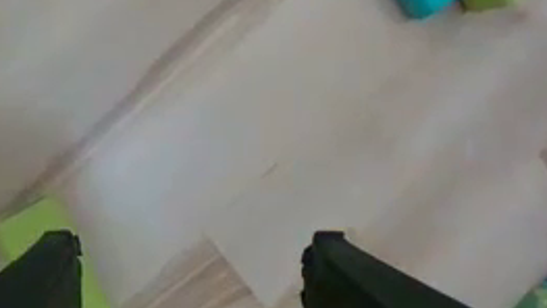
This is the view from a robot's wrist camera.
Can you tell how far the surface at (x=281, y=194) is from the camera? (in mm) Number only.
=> 274
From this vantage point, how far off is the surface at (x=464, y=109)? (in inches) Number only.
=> 12.4
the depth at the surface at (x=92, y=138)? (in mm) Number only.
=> 237
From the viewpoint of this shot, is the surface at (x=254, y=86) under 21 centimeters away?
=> no
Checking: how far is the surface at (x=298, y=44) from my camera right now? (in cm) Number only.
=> 27.5
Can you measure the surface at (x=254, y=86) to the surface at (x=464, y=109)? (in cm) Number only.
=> 10.1
